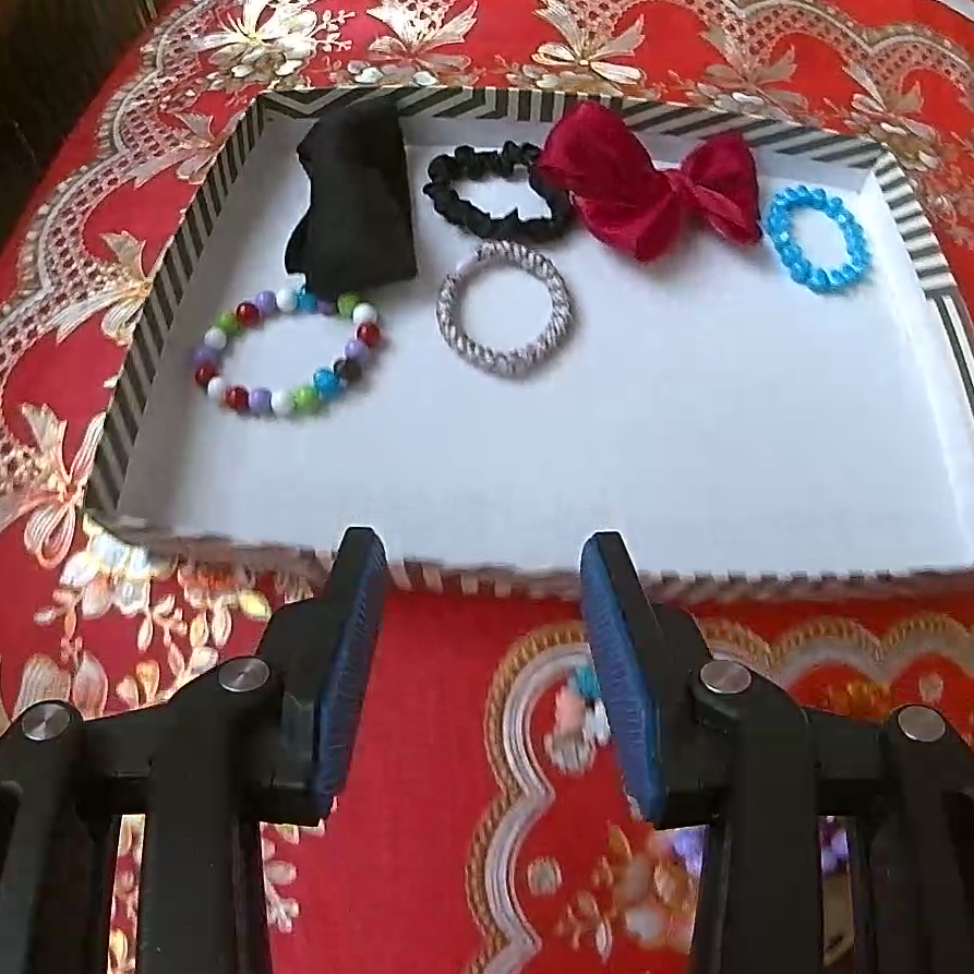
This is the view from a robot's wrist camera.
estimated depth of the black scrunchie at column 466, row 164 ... 0.308 metres
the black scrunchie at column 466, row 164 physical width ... 0.065 metres
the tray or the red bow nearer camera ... The tray
